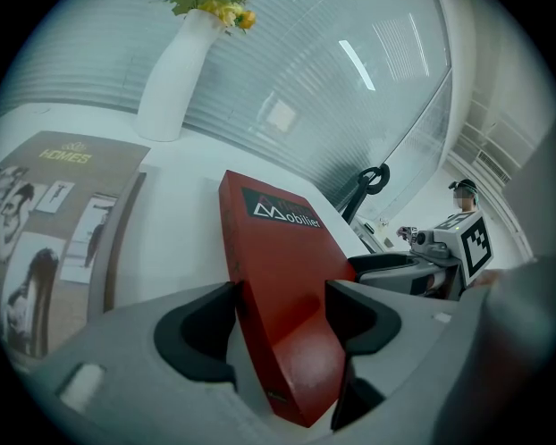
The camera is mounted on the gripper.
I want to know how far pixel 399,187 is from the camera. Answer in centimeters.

116.7 centimeters

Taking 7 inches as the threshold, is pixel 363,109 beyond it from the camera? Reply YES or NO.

YES

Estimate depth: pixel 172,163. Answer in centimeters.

16.7 centimeters

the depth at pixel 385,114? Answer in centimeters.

45.7 centimeters

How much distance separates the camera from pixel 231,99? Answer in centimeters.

28.8 centimeters

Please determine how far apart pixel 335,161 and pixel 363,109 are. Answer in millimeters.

279 millimeters

